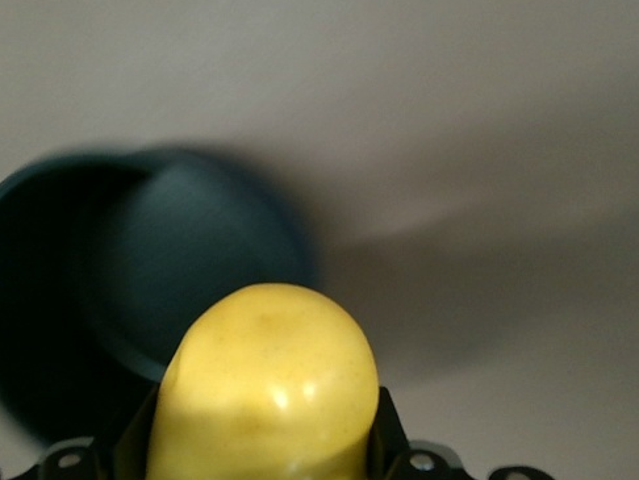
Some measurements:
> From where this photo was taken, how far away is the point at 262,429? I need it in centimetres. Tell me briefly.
Roughly 13.7 centimetres from the viewpoint.
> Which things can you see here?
I can see a shiny yellow object, a dark round container, parts of a black gripper and a pale surface.
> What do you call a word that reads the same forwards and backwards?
It's called a palindrome.
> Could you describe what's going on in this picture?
A gripper holds a smooth, shiny yellow object near a dark, round, open container on a pale surface.
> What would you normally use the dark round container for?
An open container like that is normally used to hold or store things.
